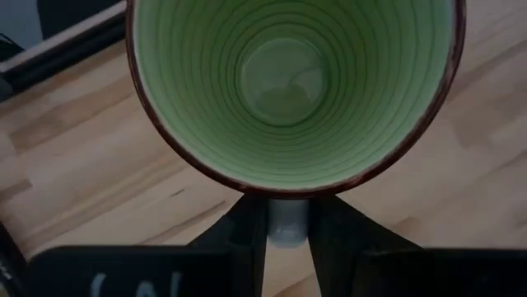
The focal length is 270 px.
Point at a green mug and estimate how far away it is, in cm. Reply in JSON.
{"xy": [287, 82], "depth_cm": 13.5}
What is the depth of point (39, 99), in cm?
32.7
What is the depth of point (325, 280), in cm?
7.9
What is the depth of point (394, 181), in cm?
36.3
